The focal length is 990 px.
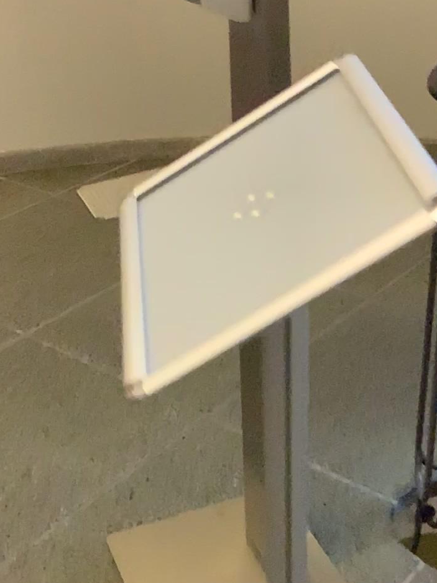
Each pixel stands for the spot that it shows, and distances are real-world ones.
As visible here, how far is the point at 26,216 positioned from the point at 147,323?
2.65 meters

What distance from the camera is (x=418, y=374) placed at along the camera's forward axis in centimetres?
178

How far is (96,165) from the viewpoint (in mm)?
3861

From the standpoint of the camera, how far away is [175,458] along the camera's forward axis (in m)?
2.25

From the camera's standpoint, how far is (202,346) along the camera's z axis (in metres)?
0.87

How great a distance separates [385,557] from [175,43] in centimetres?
238

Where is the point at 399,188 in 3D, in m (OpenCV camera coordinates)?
(0.16, -0.09, 0.87)

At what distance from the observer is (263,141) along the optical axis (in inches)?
44.6

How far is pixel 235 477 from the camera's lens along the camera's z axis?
2.18m

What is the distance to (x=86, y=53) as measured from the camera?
373 centimetres

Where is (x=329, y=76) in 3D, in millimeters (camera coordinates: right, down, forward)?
(124, -239, 1137)

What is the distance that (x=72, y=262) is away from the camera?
10.3 ft

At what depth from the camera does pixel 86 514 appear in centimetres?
209

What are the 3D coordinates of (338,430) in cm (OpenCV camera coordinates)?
(28, 33, 230)
